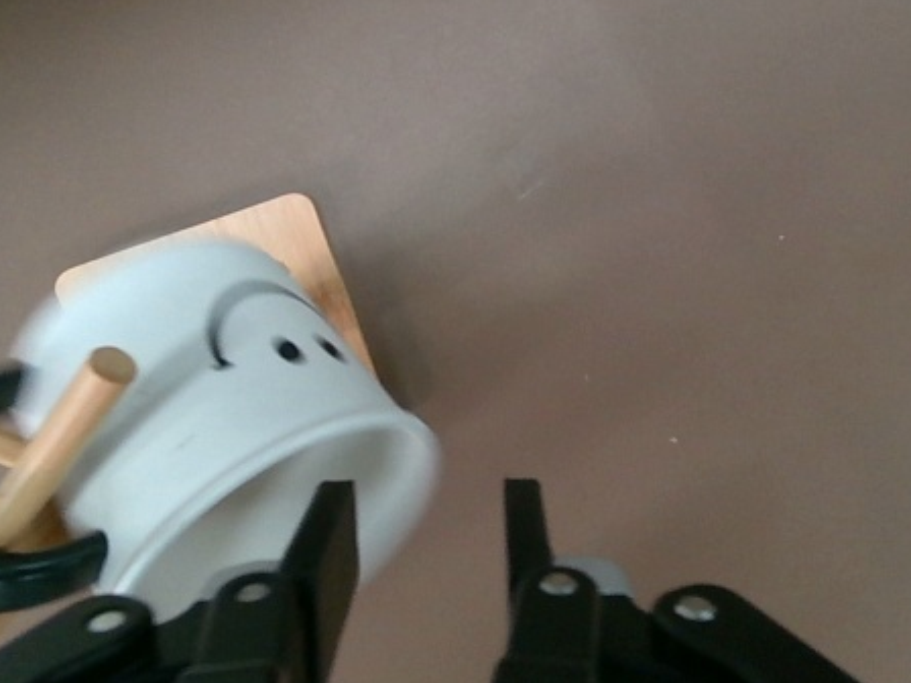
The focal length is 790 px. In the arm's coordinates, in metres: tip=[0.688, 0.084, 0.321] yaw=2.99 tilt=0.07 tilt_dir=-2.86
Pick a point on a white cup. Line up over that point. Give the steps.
White cup: pixel (251, 407)
Spot straight below the gripper: (430, 450)
Error right in the picture ≈ -0.039 m
Error up in the picture ≈ 0.023 m
Picture right, in the arm's axes = (cos(yaw), sin(yaw)) = (cos(2.99), sin(2.99)) = (-0.989, 0.151)
Picture up, in the arm's axes = (-sin(yaw), cos(yaw)) = (-0.151, -0.989)
Move = error right × picture right + error up × picture up = -0.039 × (-0.989, 0.151) + 0.023 × (-0.151, -0.989) = (0.035, -0.029) m
Goal = tip + move = (0.688, 0.084) + (0.035, -0.029) = (0.723, 0.055) m
Distance to move = √(0.035² + (-0.029)²) = 0.045 m
Lined up before moving (within 0.02 m)? 0.045 ≥ 0.02, so no
